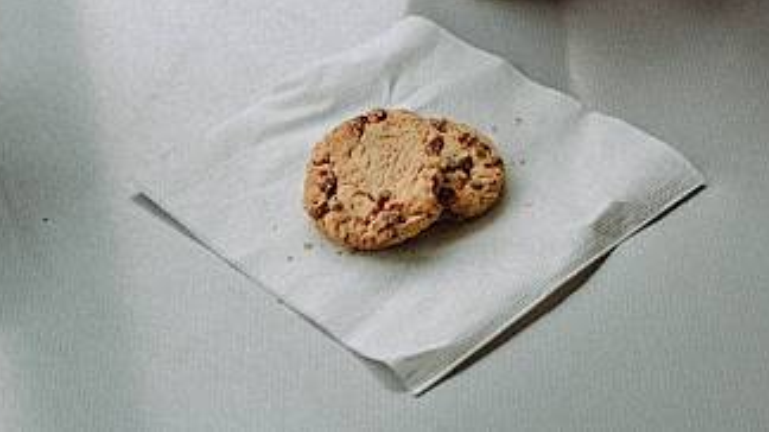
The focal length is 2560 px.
Range to the chocolate chip cookie located at [378, 179]? I need it in centimetres. 81.4
What distance is the white paper napkin located at [445, 264] from the camera at? I need it in centimetres. 79.6
Let me know the length of the white paper napkin located at [445, 264]. I need it in centimetres. 17.3
Would the white paper napkin located at [445, 264] make it through a 5 centimetres-wide passage? Return a boolean. False
open gripper how much for the chocolate chip cookie located at [378, 179]? I need it in centimetres. 5.2
